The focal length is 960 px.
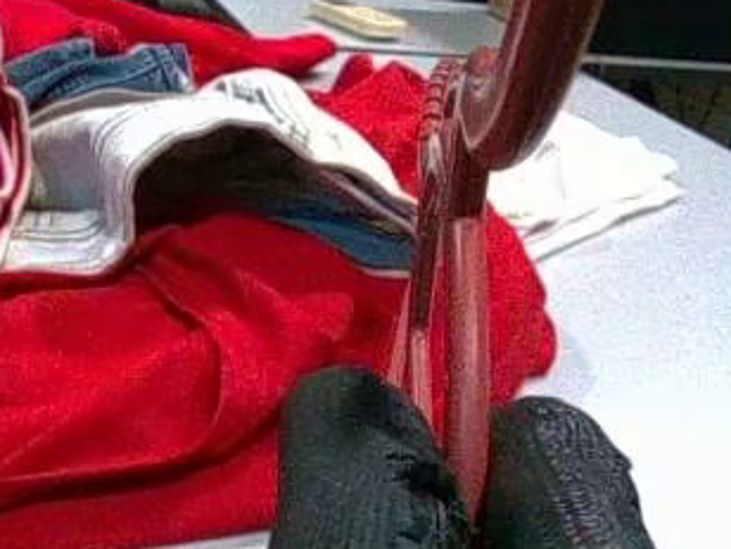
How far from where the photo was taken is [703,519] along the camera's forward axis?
0.32 meters

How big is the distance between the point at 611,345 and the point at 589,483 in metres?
0.37

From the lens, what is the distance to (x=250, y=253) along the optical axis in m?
0.36

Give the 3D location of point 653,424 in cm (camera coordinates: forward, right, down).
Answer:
(37.2, 11.3, 5.9)

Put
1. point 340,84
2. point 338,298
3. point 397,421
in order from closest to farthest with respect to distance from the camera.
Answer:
point 397,421, point 338,298, point 340,84

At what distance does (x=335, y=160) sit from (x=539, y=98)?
29.1cm

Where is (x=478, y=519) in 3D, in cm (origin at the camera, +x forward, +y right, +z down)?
(7.7, 0.9, 2.0)

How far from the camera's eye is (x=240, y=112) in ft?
1.11

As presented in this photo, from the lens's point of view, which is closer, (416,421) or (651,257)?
(416,421)

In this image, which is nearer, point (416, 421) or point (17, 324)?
point (416, 421)

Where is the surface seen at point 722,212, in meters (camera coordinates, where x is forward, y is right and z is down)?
(0.623, 0.230, -0.039)

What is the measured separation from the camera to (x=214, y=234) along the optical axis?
36.0cm

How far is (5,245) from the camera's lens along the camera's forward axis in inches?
13.68

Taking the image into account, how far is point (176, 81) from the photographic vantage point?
0.43 m

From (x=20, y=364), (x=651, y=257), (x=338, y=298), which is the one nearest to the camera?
(x=20, y=364)

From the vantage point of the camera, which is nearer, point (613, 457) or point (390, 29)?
point (613, 457)

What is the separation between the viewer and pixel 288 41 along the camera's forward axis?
75.6 cm

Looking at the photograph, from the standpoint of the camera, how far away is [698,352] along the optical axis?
43.3cm

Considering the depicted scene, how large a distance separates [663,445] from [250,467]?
0.16 meters

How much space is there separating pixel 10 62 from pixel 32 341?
16.4 cm

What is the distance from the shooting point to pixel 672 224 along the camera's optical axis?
59.2cm

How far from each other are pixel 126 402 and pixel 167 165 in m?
0.12

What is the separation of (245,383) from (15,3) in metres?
0.31
